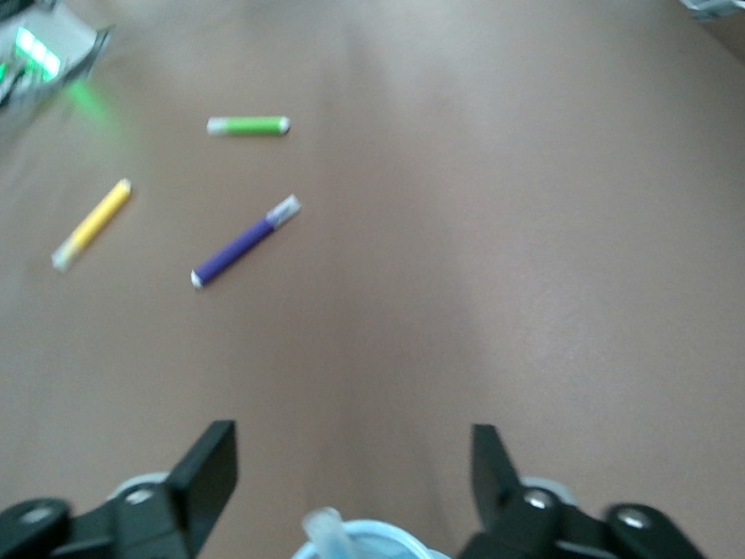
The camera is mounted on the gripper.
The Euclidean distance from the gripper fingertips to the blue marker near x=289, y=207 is 367 mm.
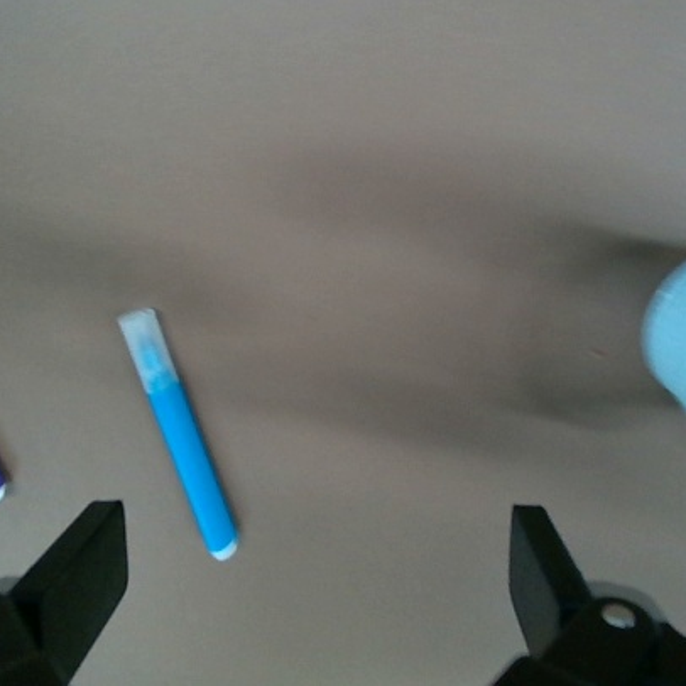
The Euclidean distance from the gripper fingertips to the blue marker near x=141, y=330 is 154 mm.
